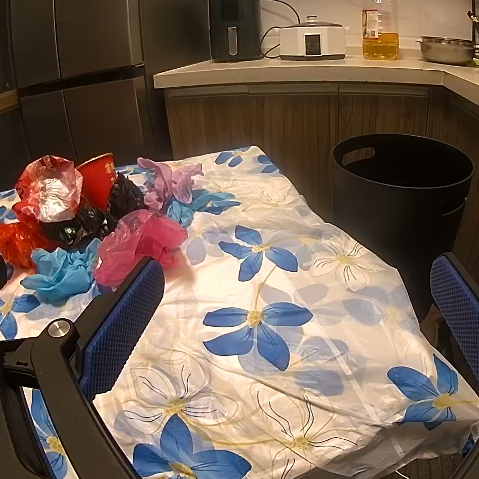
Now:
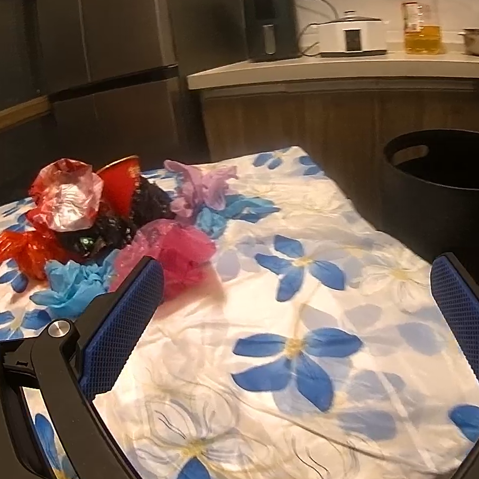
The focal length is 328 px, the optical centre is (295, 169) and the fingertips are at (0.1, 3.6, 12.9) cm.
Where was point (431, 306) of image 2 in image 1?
[373, 287]
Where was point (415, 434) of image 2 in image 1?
[360, 391]
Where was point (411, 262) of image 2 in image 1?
[355, 250]
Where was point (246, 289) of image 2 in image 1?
[212, 271]
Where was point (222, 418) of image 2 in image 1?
[197, 379]
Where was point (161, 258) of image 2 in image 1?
[140, 244]
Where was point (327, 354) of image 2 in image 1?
[283, 323]
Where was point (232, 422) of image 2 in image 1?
[205, 382]
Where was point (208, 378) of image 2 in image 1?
[183, 345]
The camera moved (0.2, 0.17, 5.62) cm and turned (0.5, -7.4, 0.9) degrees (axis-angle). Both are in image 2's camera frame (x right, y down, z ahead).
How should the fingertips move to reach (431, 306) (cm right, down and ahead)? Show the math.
Same point in image 1: (373, 287)
Lens distortion: too large to triangulate
Depth ≈ 27.4 cm
Right of the camera ≈ 13.0 cm
Down from the camera ≈ 13.1 cm
From the fingertips = (right, down, depth) - fingertips = (13.0, 13.1, 27.4) - (0.1, 3.6, 12.9) = (12.9, 9.5, 14.5) cm
Between the fingers? no
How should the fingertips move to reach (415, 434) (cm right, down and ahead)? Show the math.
Same point in image 1: (360, 391)
Lens distortion: too large to triangulate
Depth ≈ 16.6 cm
Right of the camera ≈ 8.7 cm
Down from the camera ≈ 19.1 cm
From the fingertips = (right, down, depth) - fingertips = (8.7, 19.1, 16.6) - (0.1, 3.6, 12.9) = (8.6, 15.5, 3.7) cm
Between the fingers? no
